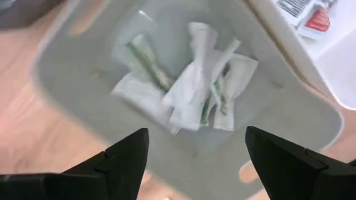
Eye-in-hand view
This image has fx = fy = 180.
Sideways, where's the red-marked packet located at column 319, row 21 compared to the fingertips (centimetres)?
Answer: The off-center distance of the red-marked packet located at column 319, row 21 from the gripper centerline is 11.8 centimetres right.
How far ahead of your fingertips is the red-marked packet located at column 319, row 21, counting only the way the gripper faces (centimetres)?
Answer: The remaining forward travel before the fingers are even with the red-marked packet located at column 319, row 21 is 8.3 centimetres.
